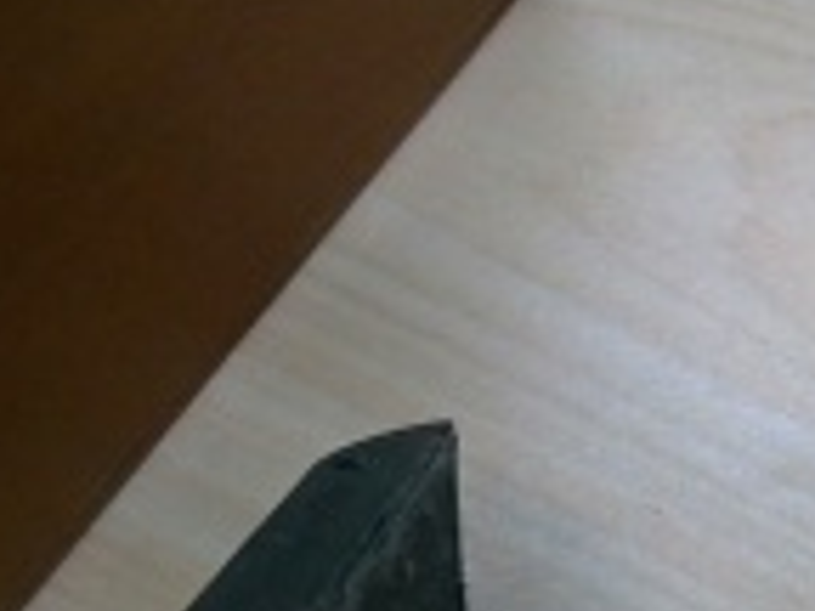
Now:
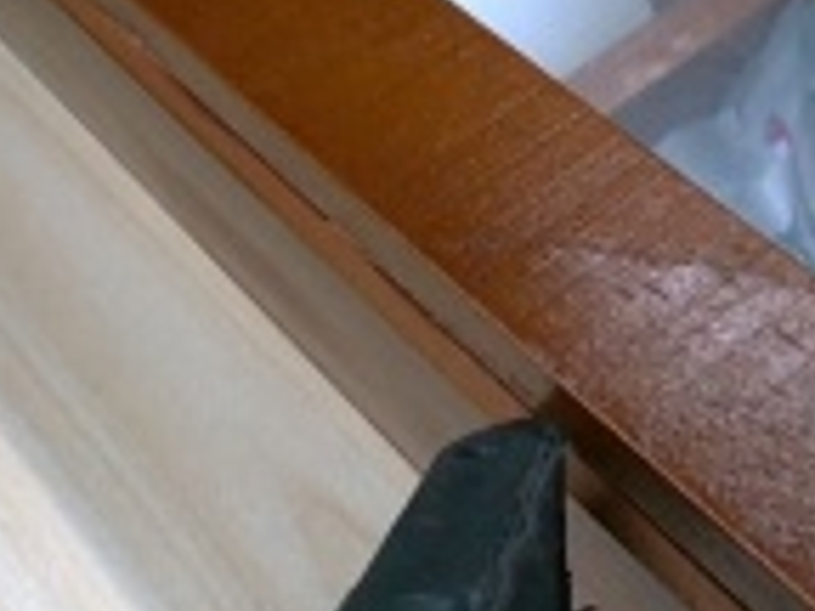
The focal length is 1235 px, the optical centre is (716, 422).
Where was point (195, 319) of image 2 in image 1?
out of view
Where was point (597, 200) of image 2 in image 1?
out of view
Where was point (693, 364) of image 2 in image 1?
out of view
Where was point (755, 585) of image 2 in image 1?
out of view
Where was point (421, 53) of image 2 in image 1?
out of view
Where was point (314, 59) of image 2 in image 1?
out of view
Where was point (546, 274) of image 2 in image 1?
out of view
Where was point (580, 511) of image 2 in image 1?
on the gripper
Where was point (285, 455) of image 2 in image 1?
out of view
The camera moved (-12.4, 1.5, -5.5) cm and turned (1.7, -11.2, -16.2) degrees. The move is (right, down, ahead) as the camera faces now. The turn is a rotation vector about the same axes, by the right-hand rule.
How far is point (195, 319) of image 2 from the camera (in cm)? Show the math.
Match in image 1: out of view, so can't triangulate
Depth by eye ≈ 18.0 cm
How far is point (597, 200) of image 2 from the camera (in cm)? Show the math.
Match in image 1: out of view, so can't triangulate
Depth by eye ≈ 9.2 cm
